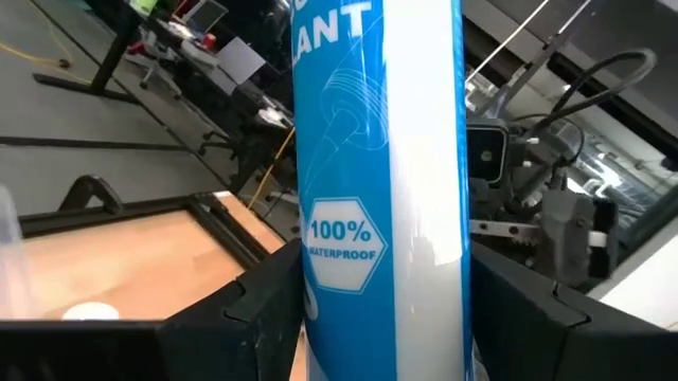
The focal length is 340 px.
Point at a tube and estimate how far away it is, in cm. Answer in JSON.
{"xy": [382, 159], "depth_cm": 7.7}
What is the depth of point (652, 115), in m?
2.33
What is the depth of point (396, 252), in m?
0.08
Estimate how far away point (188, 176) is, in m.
2.88
